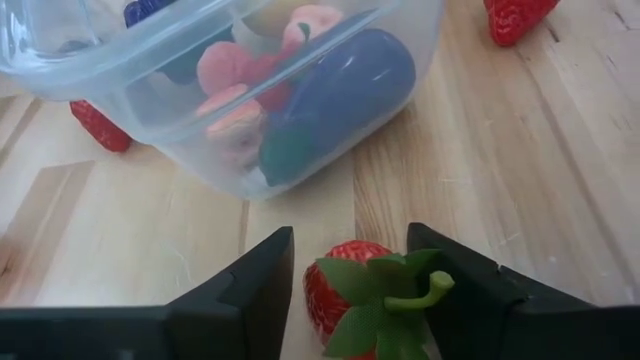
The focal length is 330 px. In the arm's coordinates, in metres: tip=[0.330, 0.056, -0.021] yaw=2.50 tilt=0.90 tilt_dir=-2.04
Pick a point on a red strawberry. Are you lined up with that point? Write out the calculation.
Red strawberry: at (356, 294)
Spot straight below the gripper: (354, 242)
Gap right in the image ≈ 0.003 m
Gap up in the image ≈ -0.022 m
Image right, in the arm's axes = (cos(yaw), sin(yaw)) = (cos(2.50), sin(2.50)) = (-0.801, 0.598)
Image up, in the arm's axes = (-sin(yaw), cos(yaw)) = (-0.598, -0.801)
Move = gap right · image right + gap up · image up = 0.003 · (-0.801, 0.598) + (-0.022) · (-0.598, -0.801) = (0.011, 0.019) m
Target = tip + move = (0.330, 0.056) + (0.011, 0.019) = (0.341, 0.075) m
Length of the move = √(0.011² + 0.019²) = 0.022 m
Lined up (within 0.02 m)? 0.022 ≥ 0.02, so no
